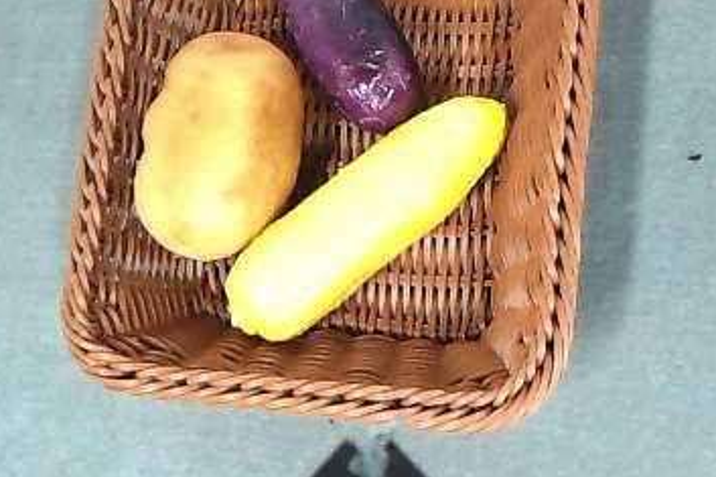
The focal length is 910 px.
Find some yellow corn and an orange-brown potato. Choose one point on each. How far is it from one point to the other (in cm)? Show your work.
Yellow corn: at (410, 179), depth ~ 34.7 cm
Orange-brown potato: at (226, 118), depth ~ 33.9 cm
Gap across the image ~ 7.2 cm
Depth gap = 34.7 - 33.9 = 0.8 cm
Total distance = sqrt(gap across the image**2 + depth gap**2) = sqrt(7.2**2 + 0.8**2) = 7.2 cm
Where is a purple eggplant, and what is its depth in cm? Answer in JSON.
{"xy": [351, 43], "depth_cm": 35.4}
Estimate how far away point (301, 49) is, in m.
0.37
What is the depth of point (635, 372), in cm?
37.3
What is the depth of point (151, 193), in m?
0.35
